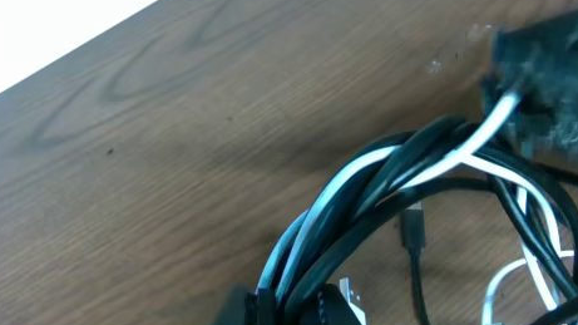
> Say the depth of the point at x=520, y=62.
8.9cm
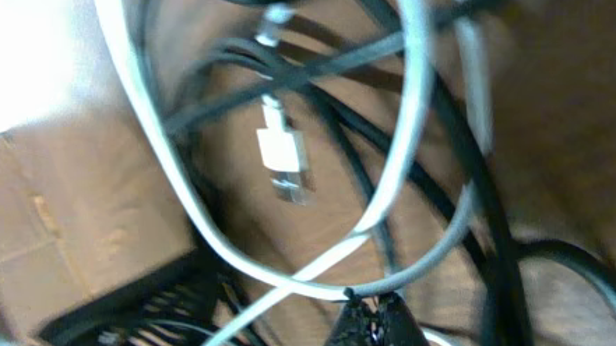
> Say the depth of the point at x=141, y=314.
20.1cm
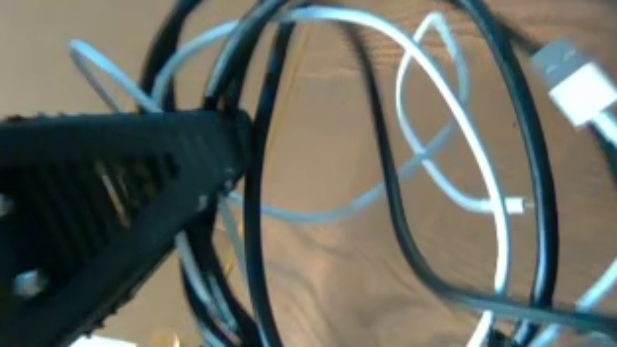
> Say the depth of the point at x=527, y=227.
36.3cm
